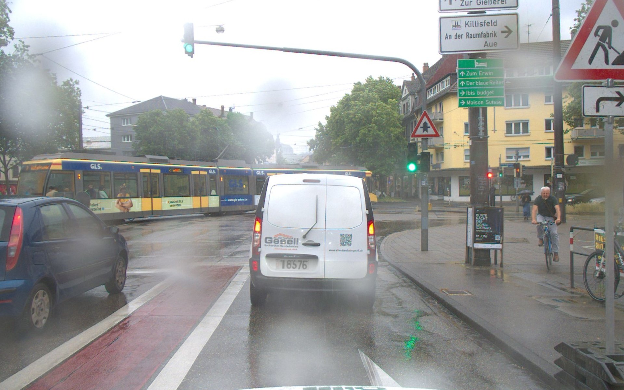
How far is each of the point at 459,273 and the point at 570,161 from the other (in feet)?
165

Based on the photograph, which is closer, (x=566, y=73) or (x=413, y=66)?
(x=566, y=73)

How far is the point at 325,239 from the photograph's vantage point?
6.81 metres

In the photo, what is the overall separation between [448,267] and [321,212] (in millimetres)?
5313

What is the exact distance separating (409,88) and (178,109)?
71751 millimetres

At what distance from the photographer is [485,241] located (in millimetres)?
11585

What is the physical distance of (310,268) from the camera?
681 centimetres

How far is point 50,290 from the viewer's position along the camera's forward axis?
574 centimetres

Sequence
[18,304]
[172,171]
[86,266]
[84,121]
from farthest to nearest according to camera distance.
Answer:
[84,121] > [172,171] > [86,266] > [18,304]

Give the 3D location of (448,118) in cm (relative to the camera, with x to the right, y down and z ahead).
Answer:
(297, -157, 1183)

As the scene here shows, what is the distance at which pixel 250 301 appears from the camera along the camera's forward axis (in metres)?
6.71

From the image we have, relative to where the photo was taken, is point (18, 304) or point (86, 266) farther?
point (86, 266)

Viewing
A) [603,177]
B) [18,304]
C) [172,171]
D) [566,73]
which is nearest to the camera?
[566,73]

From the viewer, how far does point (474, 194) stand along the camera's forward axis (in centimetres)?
1174

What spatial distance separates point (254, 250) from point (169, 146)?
238ft

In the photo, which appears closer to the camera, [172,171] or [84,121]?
[172,171]

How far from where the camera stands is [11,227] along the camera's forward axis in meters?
5.45

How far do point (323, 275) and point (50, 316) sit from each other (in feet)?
10.5

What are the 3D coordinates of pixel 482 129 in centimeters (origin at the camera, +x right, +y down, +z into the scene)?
(365, -132, 1160)

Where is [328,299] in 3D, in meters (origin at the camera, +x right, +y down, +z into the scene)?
(0.15, 1.32, 6.72)

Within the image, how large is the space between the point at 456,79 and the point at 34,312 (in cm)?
938

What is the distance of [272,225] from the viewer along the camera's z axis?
6.85 m

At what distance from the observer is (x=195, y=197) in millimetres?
31060
